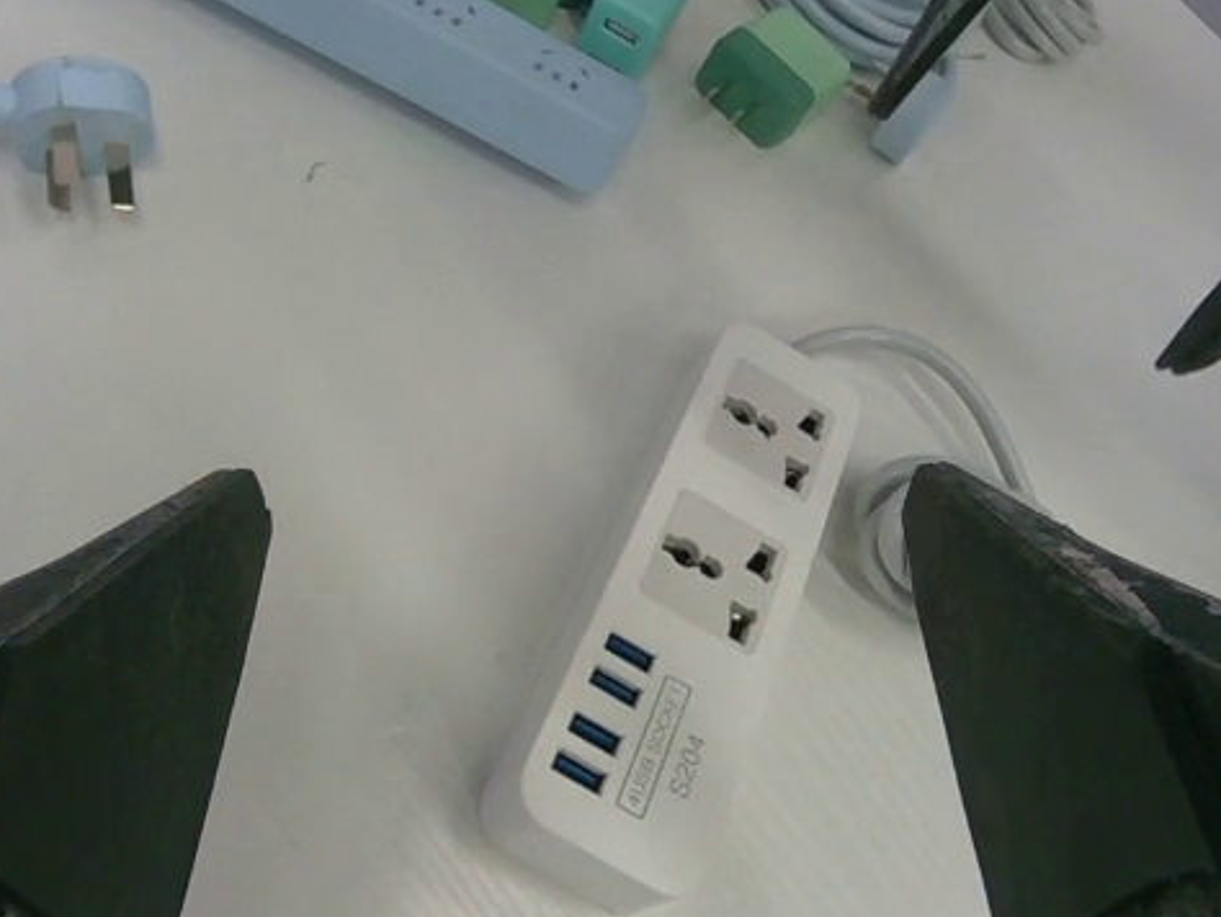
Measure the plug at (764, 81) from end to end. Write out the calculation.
Physical size ≈ 4.8 cm
Edges: (729, 117), (815, 32)
Apparent size = sqrt((815 - 729)^2 + (117 - 32)^2) = 121 px
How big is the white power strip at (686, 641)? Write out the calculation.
Physical size ≈ 15.9 cm
Edges: (567, 887), (820, 366)
Apparent size = sqrt((820 - 567)^2 + (887 - 366)^2) = 579 px
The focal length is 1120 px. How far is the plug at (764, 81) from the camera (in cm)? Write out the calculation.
Distance = focal length * physical size / apparent size = 1120 * 4.8 / 121 = 44.4 cm
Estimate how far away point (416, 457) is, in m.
0.306
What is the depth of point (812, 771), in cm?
29.9
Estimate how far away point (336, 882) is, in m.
0.245
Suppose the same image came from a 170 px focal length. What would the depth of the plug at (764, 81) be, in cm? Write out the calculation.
Distance = focal length * physical size / apparent size = 170 * 4.8 / 121 = 6.7 cm
